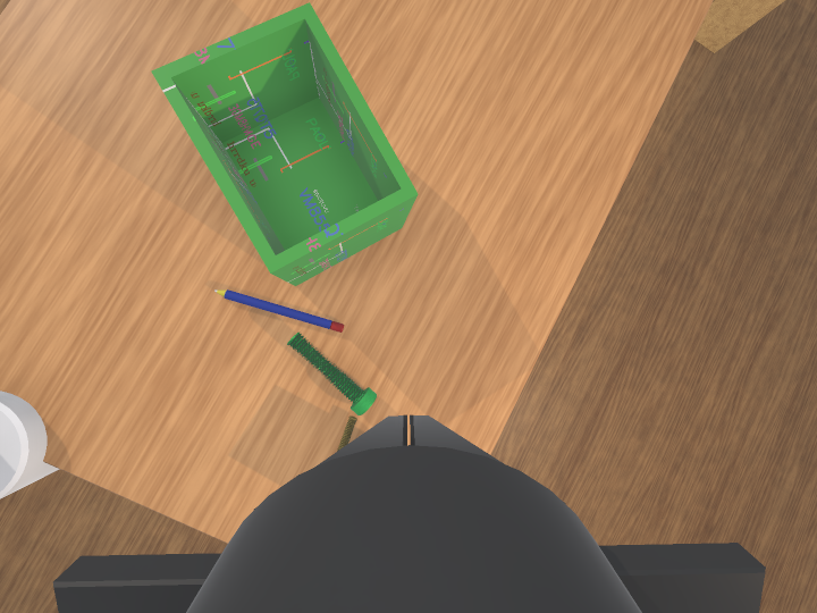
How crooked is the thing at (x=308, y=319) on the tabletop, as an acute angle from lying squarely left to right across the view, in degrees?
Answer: 17
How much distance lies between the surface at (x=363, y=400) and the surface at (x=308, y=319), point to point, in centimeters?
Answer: 9
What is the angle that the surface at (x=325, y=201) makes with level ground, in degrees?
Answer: 0
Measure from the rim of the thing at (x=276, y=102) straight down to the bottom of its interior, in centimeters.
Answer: 9
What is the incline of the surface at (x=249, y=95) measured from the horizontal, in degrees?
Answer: 90
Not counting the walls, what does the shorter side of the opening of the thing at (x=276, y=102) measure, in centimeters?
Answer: 10
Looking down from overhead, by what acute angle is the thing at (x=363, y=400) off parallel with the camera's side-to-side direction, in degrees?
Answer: 43
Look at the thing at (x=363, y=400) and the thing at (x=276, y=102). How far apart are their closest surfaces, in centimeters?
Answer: 4
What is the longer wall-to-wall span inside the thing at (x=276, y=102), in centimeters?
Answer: 13
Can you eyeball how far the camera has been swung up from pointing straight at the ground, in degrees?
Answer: 8
